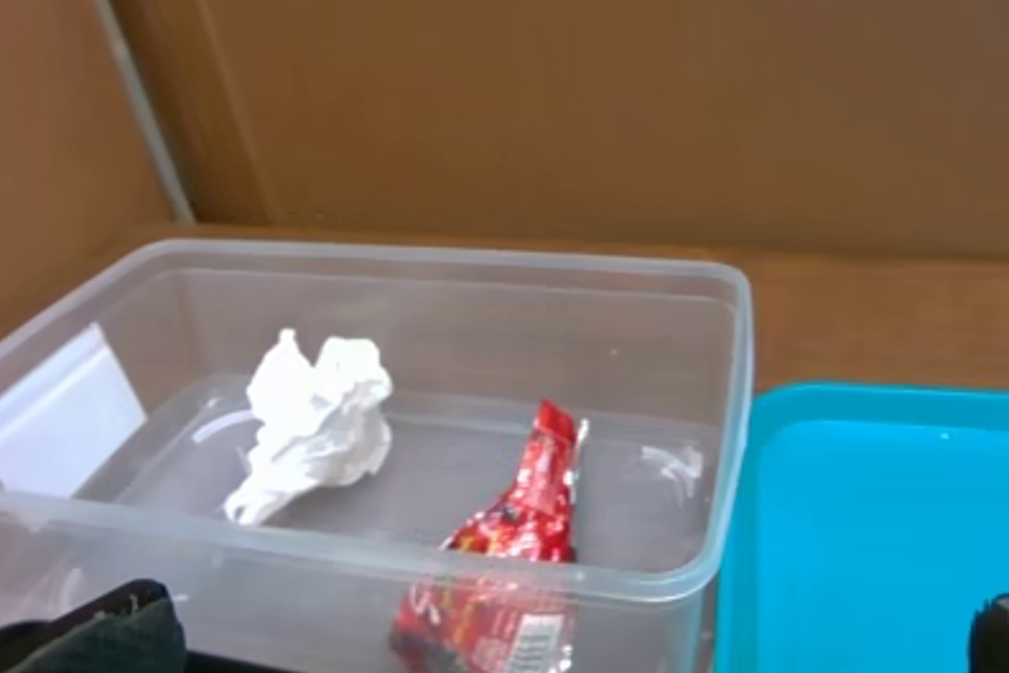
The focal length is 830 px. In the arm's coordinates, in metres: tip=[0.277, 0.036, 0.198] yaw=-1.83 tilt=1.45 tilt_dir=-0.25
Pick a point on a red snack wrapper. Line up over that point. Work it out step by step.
Red snack wrapper: at (485, 628)
Spot straight below the gripper: below the picture
Offset right in the picture ≈ -0.038 m
Offset up in the picture ≈ 0.113 m
Picture right, in the arm's axes = (cos(yaw), sin(yaw)) = (cos(-1.83), sin(-1.83)) = (-0.256, -0.967)
Picture up, in the arm's axes = (-sin(yaw), cos(yaw)) = (0.967, -0.256)
Move = offset right × picture right + offset up × picture up = -0.038 × (-0.256, -0.967) + 0.113 × (0.967, -0.256) = (0.119, 0.008) m
Goal = tip + move = (0.277, 0.036) + (0.119, 0.008) = (0.396, 0.044) m
Length of the move = √(0.119² + 0.008²) = 0.119 m
Lined up already (within 0.02 m)? 0.119 ≥ 0.02, so no
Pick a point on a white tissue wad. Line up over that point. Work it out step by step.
White tissue wad: at (314, 398)
Spot straight below the gripper: below the picture
Offset right in the picture ≈ -0.121 m
Offset up in the picture ≈ 0.221 m
Picture right, in the arm's axes = (cos(yaw), sin(yaw)) = (cos(-1.83), sin(-1.83)) = (-0.256, -0.967)
Picture up, in the arm's axes = (-sin(yaw), cos(yaw)) = (0.967, -0.256)
Move = offset right × picture right + offset up × picture up = -0.121 × (-0.256, -0.967) + 0.221 × (0.967, -0.256) = (0.245, 0.060) m
Goal = tip + move = (0.277, 0.036) + (0.245, 0.060) = (0.522, 0.096) m
Length of the move = √(0.245² + 0.060²) = 0.252 m
Lined up already (within 0.02 m)? 0.252 ≥ 0.02, so no
